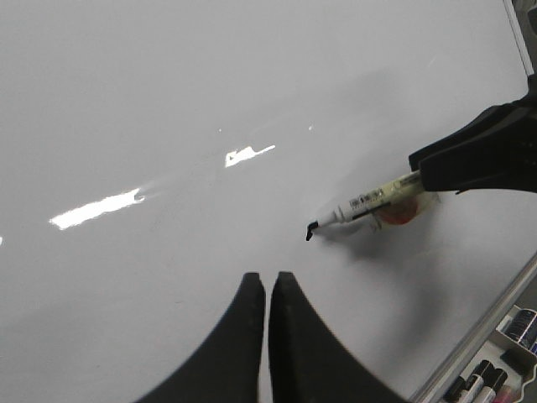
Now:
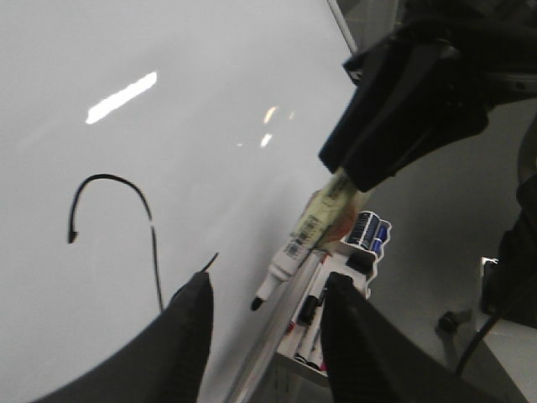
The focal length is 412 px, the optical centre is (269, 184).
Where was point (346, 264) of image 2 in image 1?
[501, 357]
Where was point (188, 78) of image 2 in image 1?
[408, 136]
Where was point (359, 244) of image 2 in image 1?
[518, 341]
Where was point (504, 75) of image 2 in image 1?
moved
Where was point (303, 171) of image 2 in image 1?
[487, 244]
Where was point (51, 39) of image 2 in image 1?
[327, 89]
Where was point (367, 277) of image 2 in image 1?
[523, 379]
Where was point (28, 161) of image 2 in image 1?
[298, 173]
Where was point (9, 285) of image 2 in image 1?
[271, 258]
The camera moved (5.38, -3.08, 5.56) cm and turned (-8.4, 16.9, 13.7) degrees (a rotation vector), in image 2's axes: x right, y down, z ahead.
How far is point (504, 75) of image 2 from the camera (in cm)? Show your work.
Same point in image 1: it moved, so can't triangulate
Estimated depth ≈ 19.9 cm
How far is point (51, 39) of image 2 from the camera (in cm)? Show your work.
Same point in image 1: (327, 89)
Lens distortion: small
Corrected for the turn = (327, 89) rotated by (8.4, -16.9, -13.7) degrees = (172, 25)
Shift in x = 172 − 51 = 121 px
Pixels from centre = 172 − 269 = -97 px
Depth = (focal length × move right − pixels from centre × move ahead) / shift = (412 × 5.38 − (-97) × 5.56) / 121 = (2216.56 − (-539.32)) / 121 = 2755.88 / 121 = 22.8 cm
